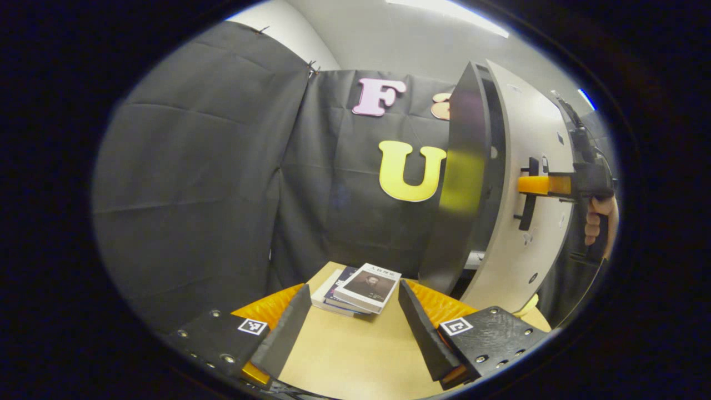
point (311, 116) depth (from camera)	29.5 in
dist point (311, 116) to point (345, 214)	21.9 in
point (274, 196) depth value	31.3 in
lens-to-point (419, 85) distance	25.1 in
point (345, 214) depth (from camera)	28.8 in
